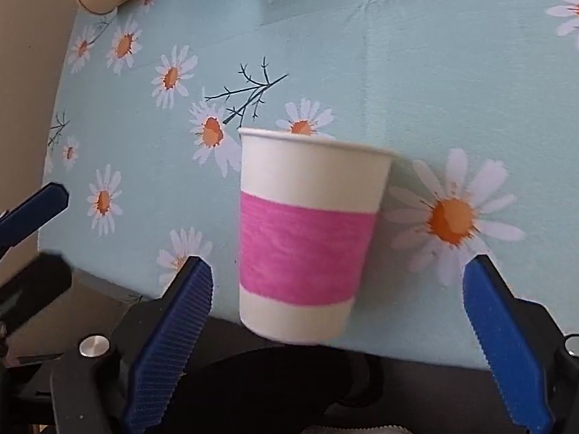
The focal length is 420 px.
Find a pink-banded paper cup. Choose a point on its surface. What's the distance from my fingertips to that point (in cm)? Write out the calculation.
Where the fingertips would meet: pixel (337, 274), depth ≈ 12.9 cm
Pink-banded paper cup: pixel (311, 192), depth ≈ 16.6 cm
Ahead = object depth - fingertip depth = 16.6 - 12.9 = 3.7 cm
Right of the fingertips ≈ -1.0 cm
Down from the fingertips ≈ -2.3 cm
Distance = sqrt(ahead^2 + right^2 + down^2) = sqrt(3.7^2 + (-1.0)^2 + (-2.3)^2) = 4.5 cm
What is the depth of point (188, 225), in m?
0.282
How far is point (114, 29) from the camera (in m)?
0.392
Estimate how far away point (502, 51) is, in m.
0.198
